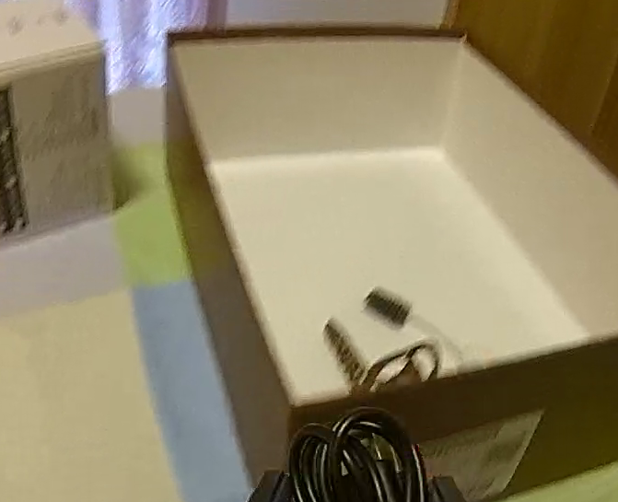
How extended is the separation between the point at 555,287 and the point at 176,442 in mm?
281

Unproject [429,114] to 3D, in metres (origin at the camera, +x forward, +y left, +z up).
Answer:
(0.578, -0.102, 0.118)

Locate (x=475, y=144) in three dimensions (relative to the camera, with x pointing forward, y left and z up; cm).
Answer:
(54.8, -13.4, 8.9)

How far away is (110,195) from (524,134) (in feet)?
0.986

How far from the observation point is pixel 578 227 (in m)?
0.431

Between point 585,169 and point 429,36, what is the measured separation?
18.5 cm

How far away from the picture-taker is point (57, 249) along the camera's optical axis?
1.492 ft

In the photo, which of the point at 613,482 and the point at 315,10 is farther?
the point at 315,10

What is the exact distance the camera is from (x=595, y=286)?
1.378 ft

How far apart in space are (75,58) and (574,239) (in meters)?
0.343

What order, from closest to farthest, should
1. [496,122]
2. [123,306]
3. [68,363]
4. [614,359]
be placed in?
[614,359]
[68,363]
[123,306]
[496,122]

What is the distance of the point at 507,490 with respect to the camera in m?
0.321

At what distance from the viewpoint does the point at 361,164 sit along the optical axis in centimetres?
57.0

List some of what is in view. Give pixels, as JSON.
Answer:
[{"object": "cable", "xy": [365, 501]}]

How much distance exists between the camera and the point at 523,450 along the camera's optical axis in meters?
0.294

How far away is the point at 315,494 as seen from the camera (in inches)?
5.45

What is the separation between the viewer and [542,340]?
0.426 m

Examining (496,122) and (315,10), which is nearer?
(496,122)
